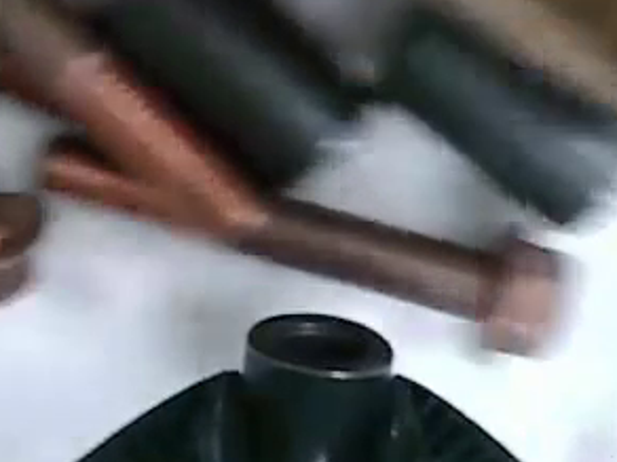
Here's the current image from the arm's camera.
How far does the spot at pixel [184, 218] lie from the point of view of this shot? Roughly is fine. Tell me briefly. That's 13 centimeters.
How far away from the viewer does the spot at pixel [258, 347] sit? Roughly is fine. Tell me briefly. Somewhere near 12 centimeters.
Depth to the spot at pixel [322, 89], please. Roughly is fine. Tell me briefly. Somewhere near 12 centimeters.
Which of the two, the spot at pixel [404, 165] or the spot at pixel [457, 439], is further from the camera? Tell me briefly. That would be the spot at pixel [404, 165].
